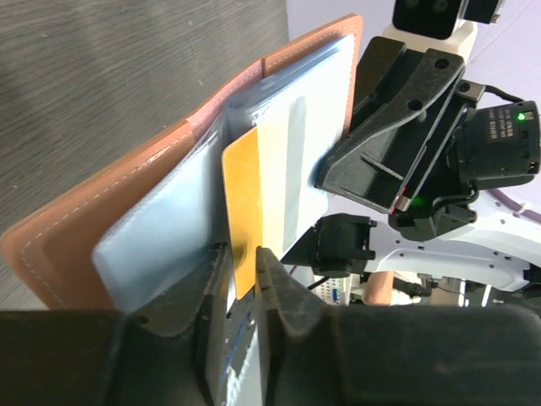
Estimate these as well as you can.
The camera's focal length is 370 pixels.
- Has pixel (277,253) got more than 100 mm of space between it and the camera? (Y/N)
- Y
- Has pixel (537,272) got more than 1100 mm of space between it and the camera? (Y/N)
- N
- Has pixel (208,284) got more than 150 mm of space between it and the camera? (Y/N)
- N
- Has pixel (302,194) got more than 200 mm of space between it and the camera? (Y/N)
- N
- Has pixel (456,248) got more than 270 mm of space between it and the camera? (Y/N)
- Y
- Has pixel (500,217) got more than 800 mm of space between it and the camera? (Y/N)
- N
